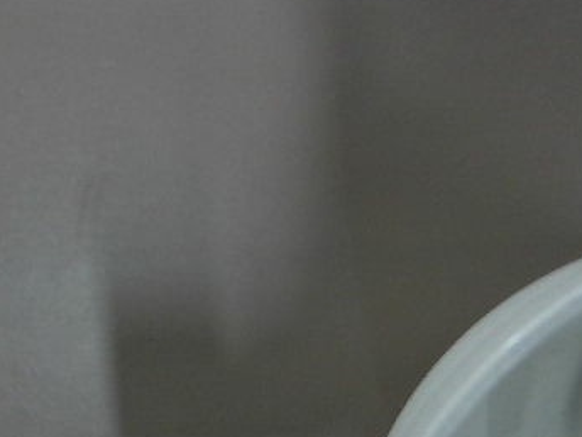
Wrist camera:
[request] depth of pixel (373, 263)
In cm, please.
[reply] 18.1
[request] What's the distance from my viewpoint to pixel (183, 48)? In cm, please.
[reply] 17.5
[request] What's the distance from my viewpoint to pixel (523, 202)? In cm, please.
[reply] 18.2
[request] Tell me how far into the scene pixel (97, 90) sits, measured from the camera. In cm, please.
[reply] 17.5
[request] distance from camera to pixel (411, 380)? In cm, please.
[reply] 18.4
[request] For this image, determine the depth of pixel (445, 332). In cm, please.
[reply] 18.3
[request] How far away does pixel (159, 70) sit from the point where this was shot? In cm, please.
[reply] 17.5
